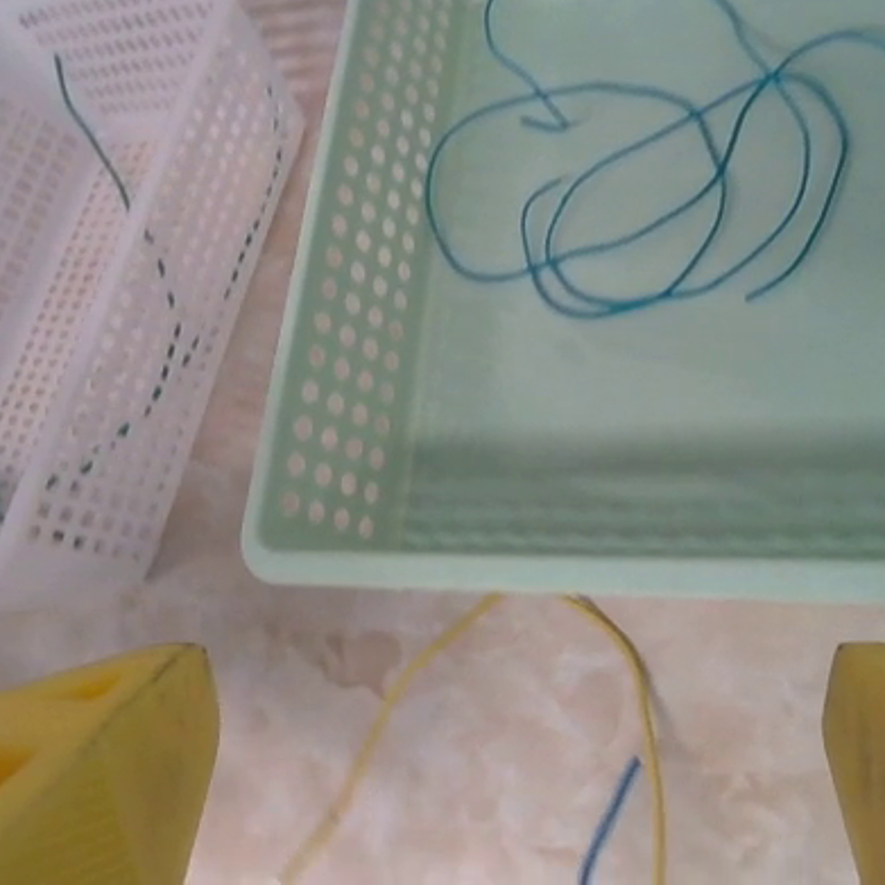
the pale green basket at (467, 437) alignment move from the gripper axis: left 21 millimetres, down 128 millimetres
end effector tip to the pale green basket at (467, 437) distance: 292 millimetres
